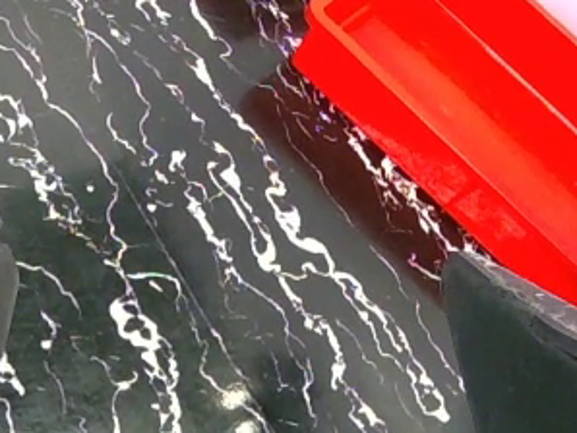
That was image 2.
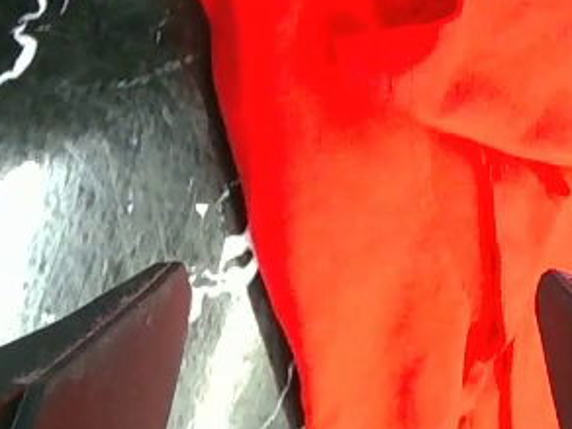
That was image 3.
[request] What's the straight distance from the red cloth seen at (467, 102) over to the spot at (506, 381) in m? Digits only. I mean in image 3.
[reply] 0.151
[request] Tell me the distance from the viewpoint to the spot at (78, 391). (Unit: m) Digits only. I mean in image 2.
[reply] 0.488
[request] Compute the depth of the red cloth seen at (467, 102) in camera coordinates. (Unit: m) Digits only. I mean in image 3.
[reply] 0.230
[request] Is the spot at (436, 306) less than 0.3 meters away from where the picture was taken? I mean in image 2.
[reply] no
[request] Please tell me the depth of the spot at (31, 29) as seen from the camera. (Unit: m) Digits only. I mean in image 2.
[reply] 0.603
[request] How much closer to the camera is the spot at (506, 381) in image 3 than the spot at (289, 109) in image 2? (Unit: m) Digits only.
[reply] 0.370
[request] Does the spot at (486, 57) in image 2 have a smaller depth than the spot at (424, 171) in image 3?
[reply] no
